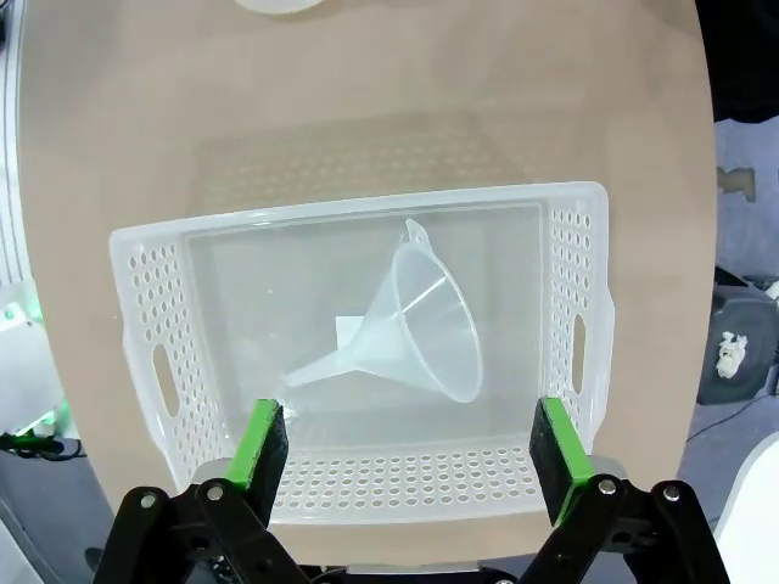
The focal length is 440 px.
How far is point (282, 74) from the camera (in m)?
0.273
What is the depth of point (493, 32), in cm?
26.1
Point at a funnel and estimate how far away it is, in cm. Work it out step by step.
Location: (415, 337)
Edges: (365, 314), (472, 398)
Span in pixels = √((472 - 365)² + (398 - 314)²) = 136 px
Physical span ≈ 10.5 cm
Distance from the camera = focal length × physical span / span in pixels = 440 × 10.5 / 136 = 34.0 cm
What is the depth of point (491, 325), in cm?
31.5
